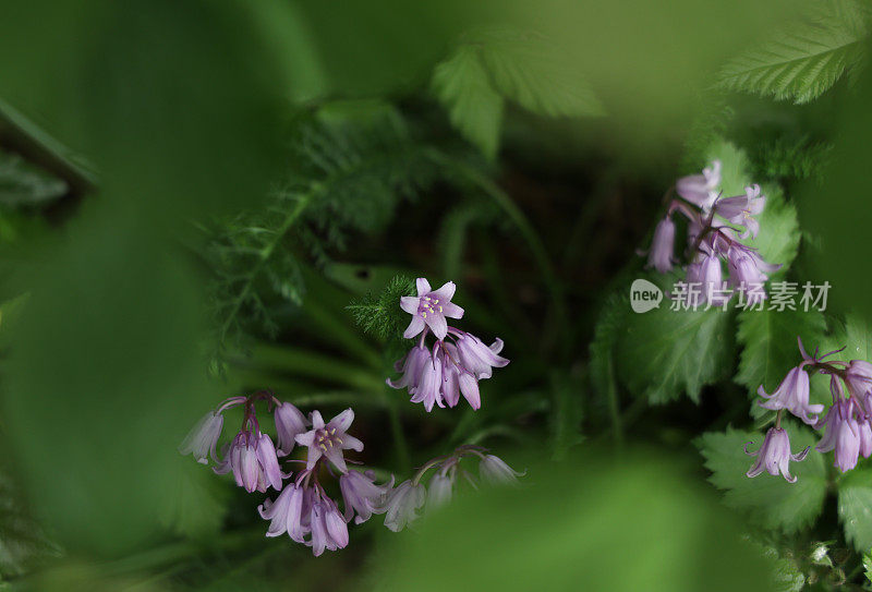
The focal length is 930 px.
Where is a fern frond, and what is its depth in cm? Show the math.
Location: (312, 214)
Edge pixels: (214, 314), (403, 122)
Span in the image = sqrt((403 - 214)**2 + (314 - 122)**2) = 269 px
Actual span ~ 11.7 cm
Depth = focal length * actual span / span in the image = 930 * 11.7 / 269 = 40.4 cm
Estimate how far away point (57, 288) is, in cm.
17.7
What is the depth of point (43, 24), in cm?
17.0
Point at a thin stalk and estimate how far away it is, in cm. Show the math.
Location: (614, 402)
Edge pixels: (609, 353), (618, 443)
Span in the image = sqrt((618 - 609)**2 + (443 - 353)**2) = 90 px
Actual span ~ 3.6 cm
Depth = focal length * actual span / span in the image = 930 * 3.6 / 90 = 37.2 cm
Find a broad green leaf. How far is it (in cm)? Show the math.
Location: (510, 81)
Edge pixels: (434, 85), (584, 81)
Span in the image = sqrt((584 - 434)**2 + (85 - 81)**2) = 150 px
Actual span ~ 5.8 cm
Depth = focal length * actual span / span in the image = 930 * 5.8 / 150 = 36.0 cm
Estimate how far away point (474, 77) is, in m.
0.366
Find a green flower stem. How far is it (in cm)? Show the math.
Location: (524, 233)
Edge pixels: (433, 150), (570, 336)
Span in the image = sqrt((570 - 433)**2 + (336 - 150)**2) = 231 px
Actual span ~ 10.9 cm
Depth = focal length * actual span / span in the image = 930 * 10.9 / 231 = 43.9 cm
